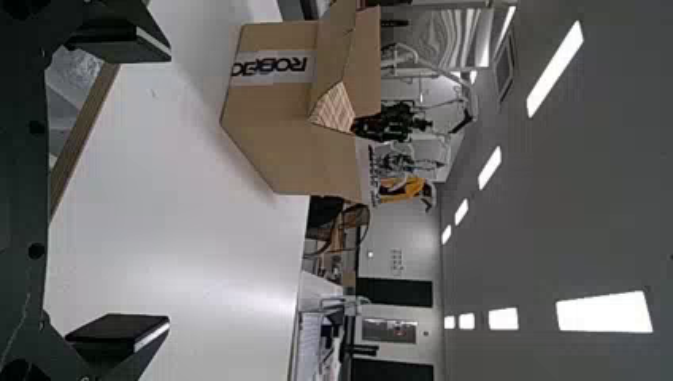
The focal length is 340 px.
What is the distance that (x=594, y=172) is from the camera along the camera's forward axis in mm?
2904

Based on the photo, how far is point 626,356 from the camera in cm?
243.3

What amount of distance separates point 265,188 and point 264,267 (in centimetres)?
13.5

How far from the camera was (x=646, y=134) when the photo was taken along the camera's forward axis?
7.636 ft

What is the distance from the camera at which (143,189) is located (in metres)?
0.288

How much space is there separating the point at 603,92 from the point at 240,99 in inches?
133.06

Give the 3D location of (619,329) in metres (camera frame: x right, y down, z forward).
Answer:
(2.061, 1.023, 2.478)

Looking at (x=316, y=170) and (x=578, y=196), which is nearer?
(x=316, y=170)

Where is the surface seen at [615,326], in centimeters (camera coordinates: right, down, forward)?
(206.8, 102.1, 252.8)

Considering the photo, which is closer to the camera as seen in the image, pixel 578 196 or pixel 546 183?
pixel 578 196

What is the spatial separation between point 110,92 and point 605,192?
11.176 ft

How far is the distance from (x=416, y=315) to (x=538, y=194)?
5.874 m

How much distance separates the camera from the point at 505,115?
5011mm

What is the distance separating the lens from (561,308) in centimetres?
327.3

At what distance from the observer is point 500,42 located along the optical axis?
190.22 inches

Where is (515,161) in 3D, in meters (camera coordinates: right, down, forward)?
(2.431, -0.384, 4.665)

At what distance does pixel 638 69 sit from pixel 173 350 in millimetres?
3279

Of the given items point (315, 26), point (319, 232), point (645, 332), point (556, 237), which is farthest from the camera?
point (556, 237)

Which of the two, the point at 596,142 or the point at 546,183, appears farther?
the point at 546,183

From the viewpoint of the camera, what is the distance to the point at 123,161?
0.263 m

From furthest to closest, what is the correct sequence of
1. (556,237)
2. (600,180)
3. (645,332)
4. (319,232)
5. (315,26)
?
(556,237) → (600,180) → (645,332) → (319,232) → (315,26)

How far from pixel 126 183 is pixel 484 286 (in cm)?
638.5

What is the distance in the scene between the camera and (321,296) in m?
1.571
